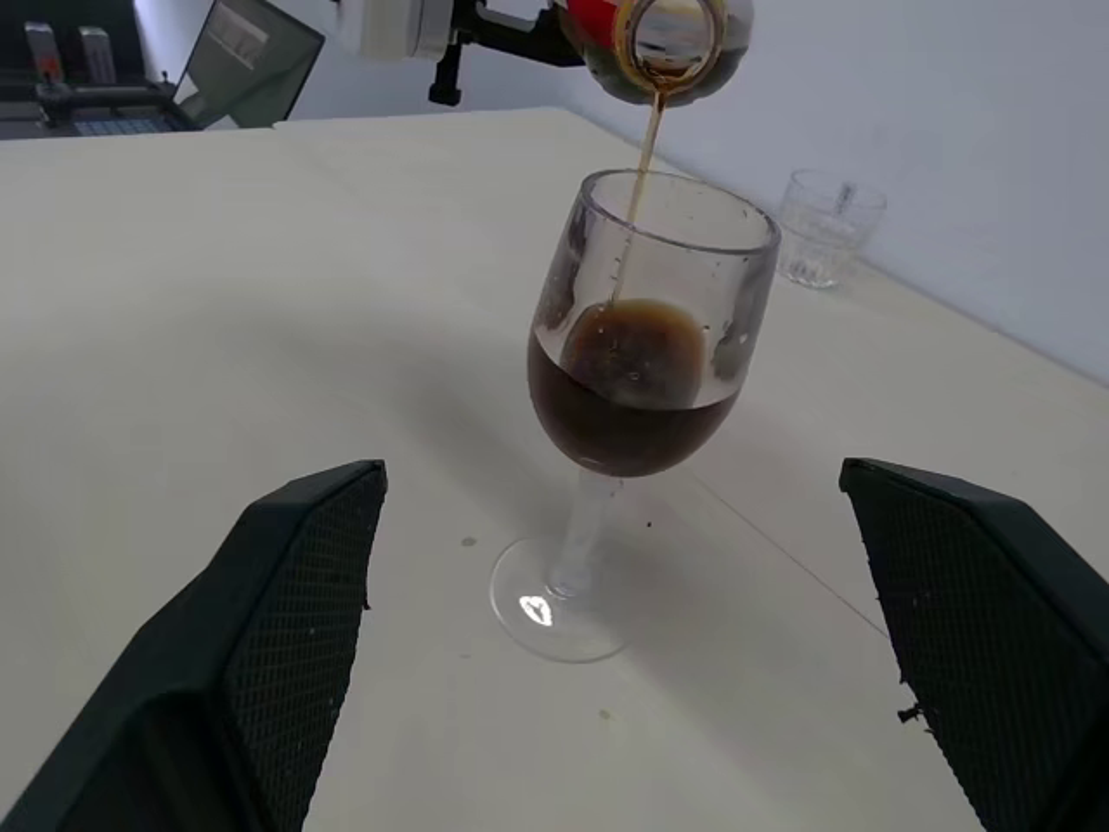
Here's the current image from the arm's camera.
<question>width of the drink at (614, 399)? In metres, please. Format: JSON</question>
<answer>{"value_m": 0.05}</answer>
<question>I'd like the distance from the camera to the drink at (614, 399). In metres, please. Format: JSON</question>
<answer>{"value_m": 0.19}</answer>
